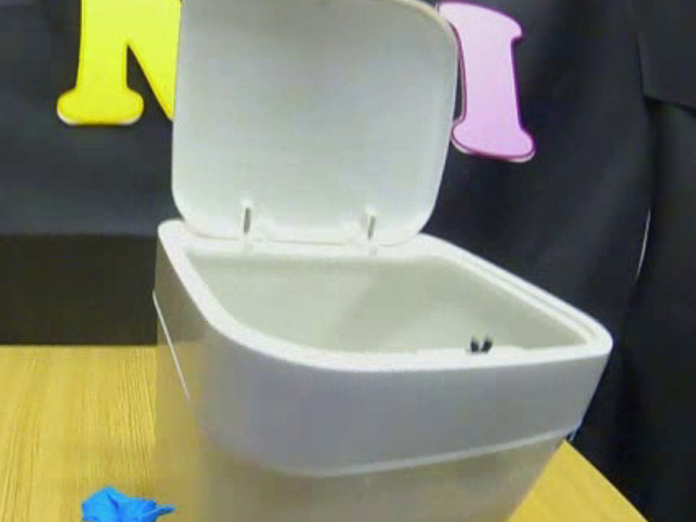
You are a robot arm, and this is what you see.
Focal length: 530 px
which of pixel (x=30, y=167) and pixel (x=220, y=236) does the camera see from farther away Comparing pixel (x=220, y=236) and pixel (x=30, y=167), the more distant object is pixel (x=30, y=167).
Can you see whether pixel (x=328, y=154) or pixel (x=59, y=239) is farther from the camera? Of pixel (x=328, y=154) and pixel (x=59, y=239), the more distant from the viewpoint is pixel (x=59, y=239).
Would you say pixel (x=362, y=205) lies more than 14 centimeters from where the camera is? Yes.
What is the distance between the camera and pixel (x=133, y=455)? Pixel (x=133, y=455) lies at roughly 48.9 centimeters from the camera.
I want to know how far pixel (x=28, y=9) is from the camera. Along the camera's viewing axis, pixel (x=28, y=9) is 51.3 centimeters out.
